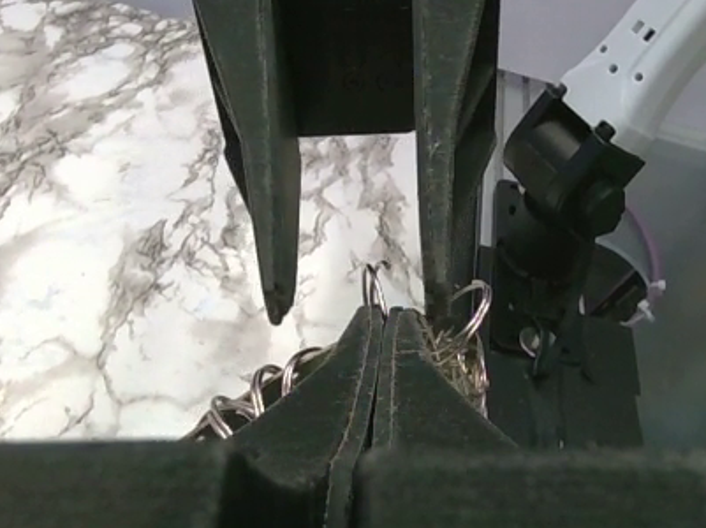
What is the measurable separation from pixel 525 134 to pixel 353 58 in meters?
0.32

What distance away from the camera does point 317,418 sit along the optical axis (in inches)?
3.47

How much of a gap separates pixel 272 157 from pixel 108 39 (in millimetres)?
609

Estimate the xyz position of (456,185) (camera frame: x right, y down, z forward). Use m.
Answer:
(0.025, -0.019, 0.161)

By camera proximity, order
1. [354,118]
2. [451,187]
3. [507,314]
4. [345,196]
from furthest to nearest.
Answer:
[345,196] → [507,314] → [354,118] → [451,187]

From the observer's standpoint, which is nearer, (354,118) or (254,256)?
(354,118)

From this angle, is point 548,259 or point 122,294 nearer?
point 122,294

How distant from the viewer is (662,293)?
567 mm

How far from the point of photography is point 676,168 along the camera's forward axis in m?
0.71

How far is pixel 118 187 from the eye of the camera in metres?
0.55

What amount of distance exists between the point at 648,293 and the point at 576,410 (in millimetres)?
152

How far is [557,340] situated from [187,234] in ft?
0.93

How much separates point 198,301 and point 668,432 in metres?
0.34

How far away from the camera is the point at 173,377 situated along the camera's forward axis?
17.23 inches

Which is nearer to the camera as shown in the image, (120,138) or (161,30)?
(120,138)

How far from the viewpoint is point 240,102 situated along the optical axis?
15.7 cm

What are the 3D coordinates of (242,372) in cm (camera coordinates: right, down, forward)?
(-6.9, 6.8, 44.9)

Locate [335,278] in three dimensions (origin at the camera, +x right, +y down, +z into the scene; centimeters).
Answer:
(-1.2, 1.1, 51.8)

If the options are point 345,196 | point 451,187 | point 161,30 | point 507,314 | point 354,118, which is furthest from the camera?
point 161,30

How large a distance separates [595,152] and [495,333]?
15.0 centimetres

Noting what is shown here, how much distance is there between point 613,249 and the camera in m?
0.60

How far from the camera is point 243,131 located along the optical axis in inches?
6.17

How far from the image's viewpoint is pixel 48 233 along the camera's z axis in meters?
0.50
